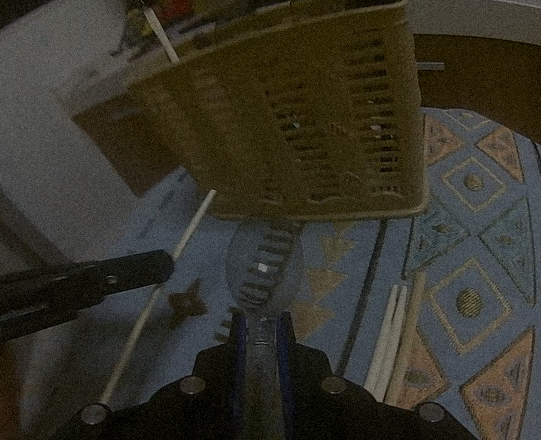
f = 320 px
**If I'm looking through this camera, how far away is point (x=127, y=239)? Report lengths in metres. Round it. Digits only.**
0.33

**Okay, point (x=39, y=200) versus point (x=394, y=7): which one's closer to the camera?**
point (x=394, y=7)

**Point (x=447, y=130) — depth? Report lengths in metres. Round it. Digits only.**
0.26

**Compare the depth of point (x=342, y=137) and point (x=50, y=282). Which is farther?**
point (x=342, y=137)

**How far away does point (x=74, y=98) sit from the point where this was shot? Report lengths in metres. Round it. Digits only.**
0.59

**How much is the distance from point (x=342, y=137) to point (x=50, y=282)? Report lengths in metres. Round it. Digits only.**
0.17

